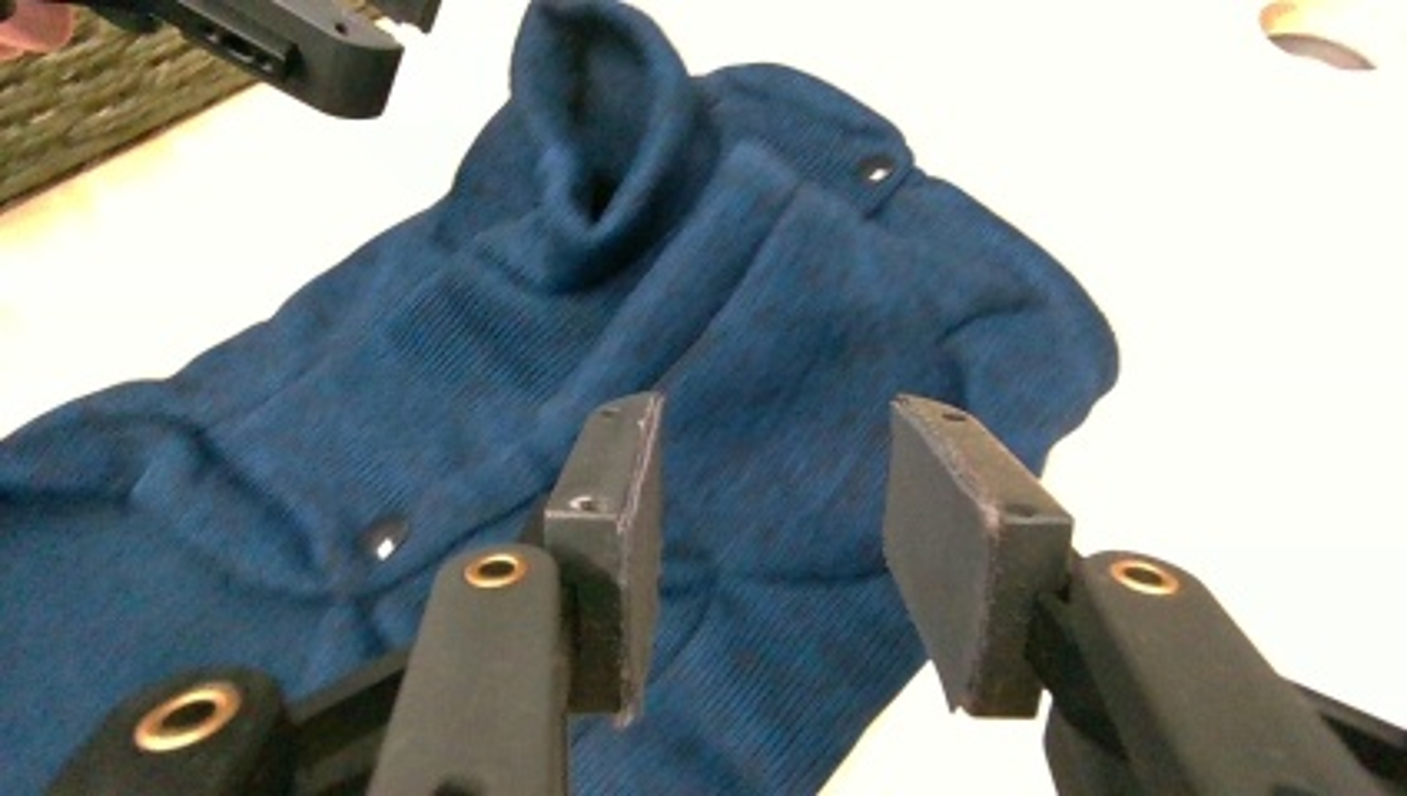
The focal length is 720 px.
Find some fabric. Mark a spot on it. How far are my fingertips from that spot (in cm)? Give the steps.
Where the fingertips would meet: pixel (759, 439), depth ≈ 11.2 cm
Fabric: pixel (496, 333), depth ≈ 21.1 cm
Forward = object depth - fingertip depth = 21.1 - 11.2 = 9.9 cm
Right of the fingertips ≈ -6.9 cm
Down from the fingertips ≈ -2.5 cm
Straight-line distance = sqrt(forward^2 + right^2 + down^2) = sqrt(9.9^2 + (-6.9)^2 + (-2.5)^2) = 12.3 cm
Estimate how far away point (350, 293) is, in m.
0.236
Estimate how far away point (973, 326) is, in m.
0.191
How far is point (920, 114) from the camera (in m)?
0.253
